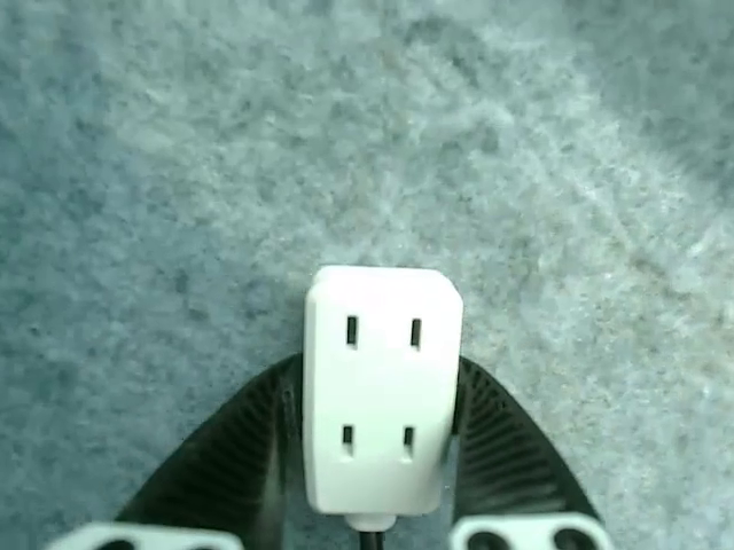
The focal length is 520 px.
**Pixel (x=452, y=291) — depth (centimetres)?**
9.9 centimetres.

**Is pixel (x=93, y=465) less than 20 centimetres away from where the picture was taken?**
Yep.

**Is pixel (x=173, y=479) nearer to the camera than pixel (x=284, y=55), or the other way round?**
Pixel (x=173, y=479).

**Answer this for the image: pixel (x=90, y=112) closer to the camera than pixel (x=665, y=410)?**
Yep.

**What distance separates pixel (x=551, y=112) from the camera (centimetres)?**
11.2 centimetres.

